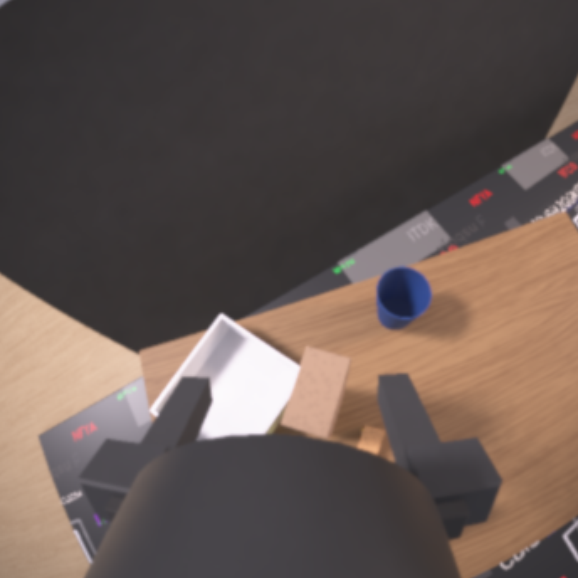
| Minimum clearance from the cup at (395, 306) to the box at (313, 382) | 8cm |
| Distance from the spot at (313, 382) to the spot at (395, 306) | 23cm |
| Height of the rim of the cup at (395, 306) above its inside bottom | 7cm |
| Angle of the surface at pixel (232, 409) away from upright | 90° |
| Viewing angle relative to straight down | 24° |
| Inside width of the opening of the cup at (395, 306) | 6cm |
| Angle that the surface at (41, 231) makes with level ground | 90° |
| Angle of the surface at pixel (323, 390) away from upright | 90° |
